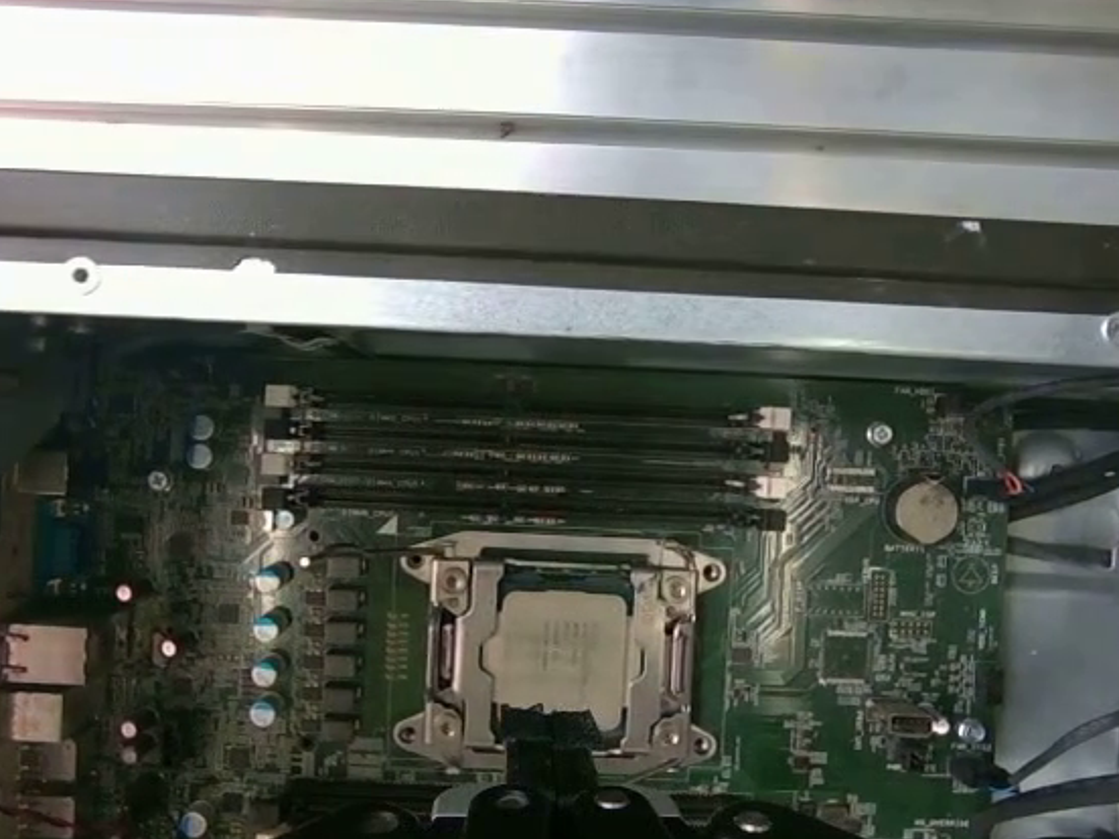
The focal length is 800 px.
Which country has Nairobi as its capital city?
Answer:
Nairobi is the capital city of Kenya.
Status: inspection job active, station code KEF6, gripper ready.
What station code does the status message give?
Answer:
The station code is KEF6.
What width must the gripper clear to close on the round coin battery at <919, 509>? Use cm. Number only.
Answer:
2.3
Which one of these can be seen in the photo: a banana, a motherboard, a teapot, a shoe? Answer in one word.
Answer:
Motherboard
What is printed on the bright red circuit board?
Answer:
The circuit board is actually green, not red.
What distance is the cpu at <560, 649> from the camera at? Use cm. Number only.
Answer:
25.1
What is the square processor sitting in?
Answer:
The processor is sitting in a metal-framed socket on the circuit board.
